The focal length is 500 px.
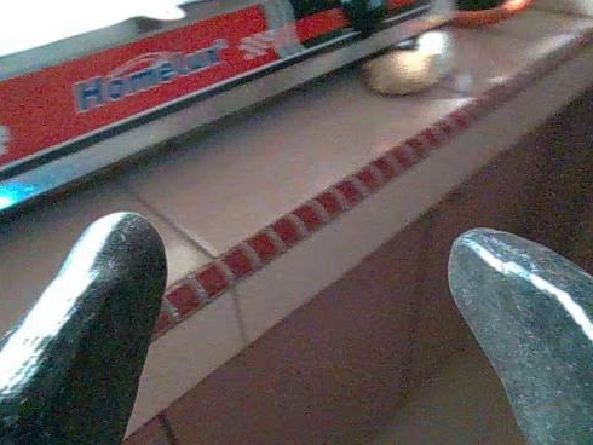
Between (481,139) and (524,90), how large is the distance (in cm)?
7.3

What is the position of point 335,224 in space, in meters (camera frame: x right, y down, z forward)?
(0.025, 0.001, 0.311)

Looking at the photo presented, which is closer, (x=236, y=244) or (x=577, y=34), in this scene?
(x=236, y=244)

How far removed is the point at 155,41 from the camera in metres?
0.313

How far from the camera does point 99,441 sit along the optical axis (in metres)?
0.069

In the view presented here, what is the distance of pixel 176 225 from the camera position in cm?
29.7

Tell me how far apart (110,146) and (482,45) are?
0.381m

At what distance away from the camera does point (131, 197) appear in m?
0.319

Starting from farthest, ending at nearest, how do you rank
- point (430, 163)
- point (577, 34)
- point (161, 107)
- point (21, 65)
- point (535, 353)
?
1. point (577, 34)
2. point (430, 163)
3. point (161, 107)
4. point (21, 65)
5. point (535, 353)

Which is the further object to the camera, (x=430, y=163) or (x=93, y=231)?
(x=430, y=163)

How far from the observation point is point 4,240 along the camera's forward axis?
290 millimetres

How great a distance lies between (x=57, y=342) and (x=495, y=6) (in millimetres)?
631

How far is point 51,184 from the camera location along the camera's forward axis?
282mm

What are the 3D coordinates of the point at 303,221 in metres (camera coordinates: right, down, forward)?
(0.004, 0.000, 0.299)

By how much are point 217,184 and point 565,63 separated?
14.79 inches

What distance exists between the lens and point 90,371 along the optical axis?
6.5 centimetres

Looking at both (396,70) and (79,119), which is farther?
(396,70)

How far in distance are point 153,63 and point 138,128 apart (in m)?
0.043

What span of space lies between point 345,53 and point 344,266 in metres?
0.187

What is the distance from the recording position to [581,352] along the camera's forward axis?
0.065 meters

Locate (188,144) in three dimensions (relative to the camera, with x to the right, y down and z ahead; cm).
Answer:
(-8.1, -5.8, 36.5)

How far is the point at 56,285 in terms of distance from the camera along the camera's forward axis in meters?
0.071

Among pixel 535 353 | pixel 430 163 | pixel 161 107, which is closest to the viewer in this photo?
pixel 535 353
